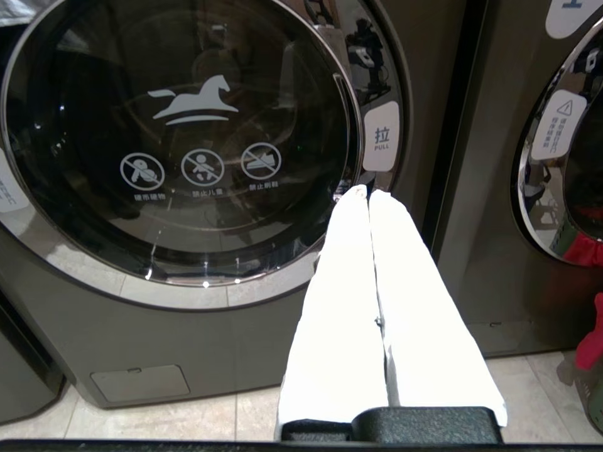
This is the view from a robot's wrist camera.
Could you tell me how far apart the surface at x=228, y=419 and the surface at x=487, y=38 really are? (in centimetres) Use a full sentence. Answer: Taking depth into account, the surface at x=228, y=419 and the surface at x=487, y=38 are 84.1 centimeters apart.
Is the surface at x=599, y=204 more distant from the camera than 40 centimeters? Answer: Yes.
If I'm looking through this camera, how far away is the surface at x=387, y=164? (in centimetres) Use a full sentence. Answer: In this image, the depth of the surface at x=387, y=164 is roughly 59.3 centimeters.
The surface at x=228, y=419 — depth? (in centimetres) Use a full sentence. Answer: Along the camera's viewing axis, the surface at x=228, y=419 is 87.4 centimeters out.
